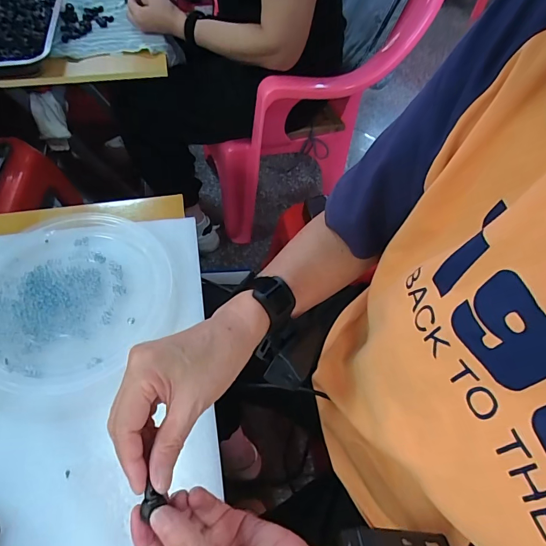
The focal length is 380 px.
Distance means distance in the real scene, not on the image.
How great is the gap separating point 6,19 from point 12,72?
160mm

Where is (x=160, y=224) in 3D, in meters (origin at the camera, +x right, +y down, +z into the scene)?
(-0.162, -0.070, 0.525)

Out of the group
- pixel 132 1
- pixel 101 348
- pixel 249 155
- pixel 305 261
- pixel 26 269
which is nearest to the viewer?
pixel 305 261

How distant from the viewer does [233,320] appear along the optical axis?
1.019ft

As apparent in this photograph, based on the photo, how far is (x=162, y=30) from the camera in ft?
2.37

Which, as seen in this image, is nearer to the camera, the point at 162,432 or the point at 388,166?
the point at 162,432

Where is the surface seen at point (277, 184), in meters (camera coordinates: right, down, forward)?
(0.011, -0.299, 1.267)

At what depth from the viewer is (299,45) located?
0.72 meters

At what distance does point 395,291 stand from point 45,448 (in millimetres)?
369

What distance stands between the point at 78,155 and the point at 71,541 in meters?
0.92

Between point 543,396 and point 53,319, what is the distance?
466 mm

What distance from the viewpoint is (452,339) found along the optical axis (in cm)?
25.1

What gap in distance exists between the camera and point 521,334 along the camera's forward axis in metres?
0.21

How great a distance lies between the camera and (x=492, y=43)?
0.730 feet

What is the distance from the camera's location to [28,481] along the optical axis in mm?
349

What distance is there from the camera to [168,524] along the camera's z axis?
0.25m

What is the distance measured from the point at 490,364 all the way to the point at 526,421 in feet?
0.11

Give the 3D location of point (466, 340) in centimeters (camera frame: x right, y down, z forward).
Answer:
(11.8, 4.1, 24.2)

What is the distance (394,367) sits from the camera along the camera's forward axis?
308mm

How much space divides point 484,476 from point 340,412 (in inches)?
7.13

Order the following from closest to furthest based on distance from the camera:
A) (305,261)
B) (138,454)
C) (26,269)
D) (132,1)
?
(138,454) → (305,261) → (26,269) → (132,1)

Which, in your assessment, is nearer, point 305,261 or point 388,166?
point 388,166

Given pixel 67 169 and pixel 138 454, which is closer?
pixel 138 454
